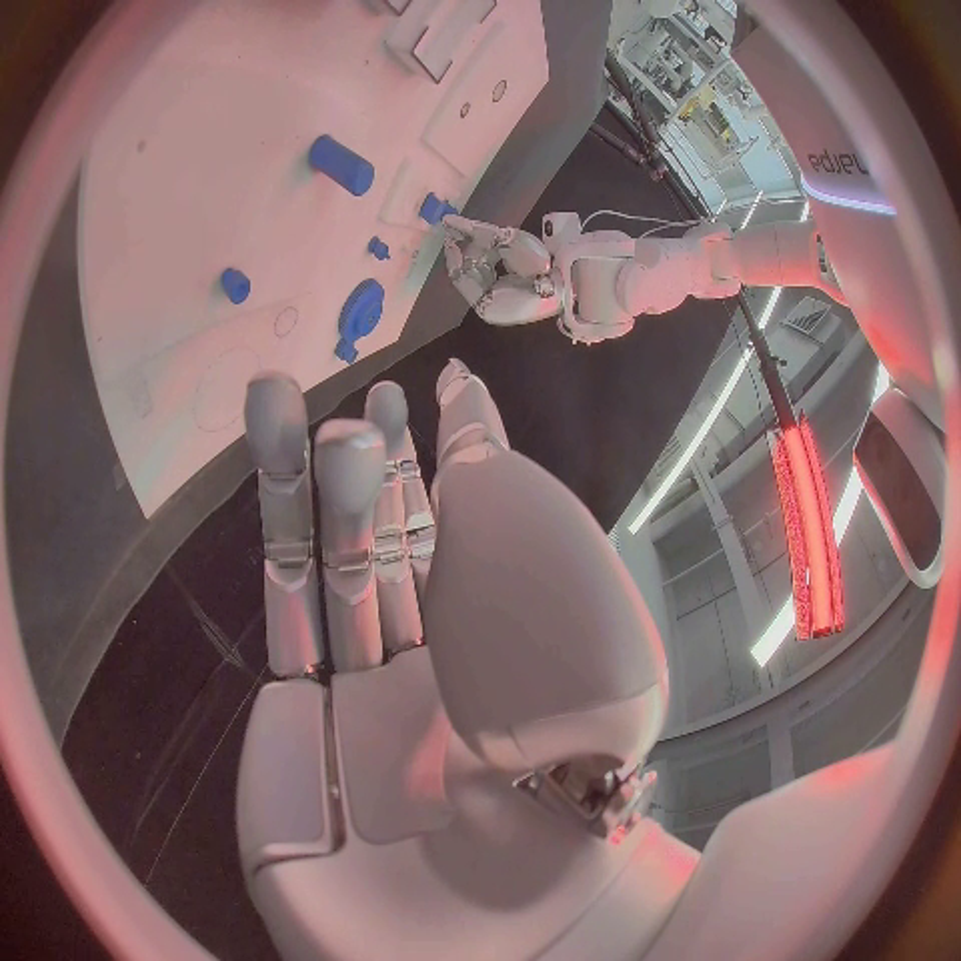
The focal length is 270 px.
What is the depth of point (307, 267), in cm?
14.6
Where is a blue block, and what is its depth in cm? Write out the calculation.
Location: (361, 311)
Edge pixels: (335, 353), (378, 285)
Apparent size = √((378 - 335)² + (353 - 285)²) = 80 px
True size ≈ 7.6 cm
Depth = focal length × true size / apparent size = 270 × 7.6 / 80 = 25.6 cm
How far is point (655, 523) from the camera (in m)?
2.267
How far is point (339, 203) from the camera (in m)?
0.129
